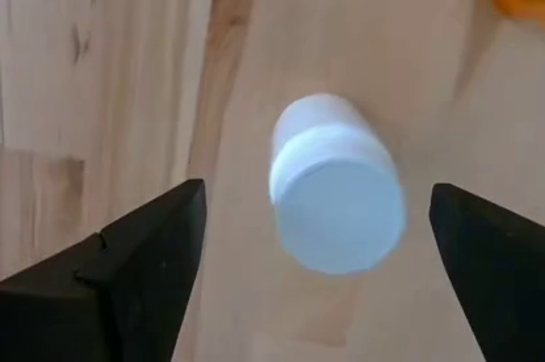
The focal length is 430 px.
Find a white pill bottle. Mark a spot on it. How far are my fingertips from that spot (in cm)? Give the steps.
Where the fingertips would meet: at (326, 205), depth ≈ 11.0 cm
White pill bottle: at (335, 186), depth ≈ 11.2 cm
Forward = object depth − fingertip depth = 11.2 − 11.0 = 0.2 cm
Right of the fingertips ≈ 0.3 cm
Down from the fingertips ≈ -0.4 cm
Straight-line distance = √(forward² + right² + down²) = √(0.2² + 0.3² + (-0.4)²) = 0.5 cm
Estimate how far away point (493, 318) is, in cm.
8.1
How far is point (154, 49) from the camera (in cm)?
17.0
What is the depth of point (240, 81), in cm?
17.4
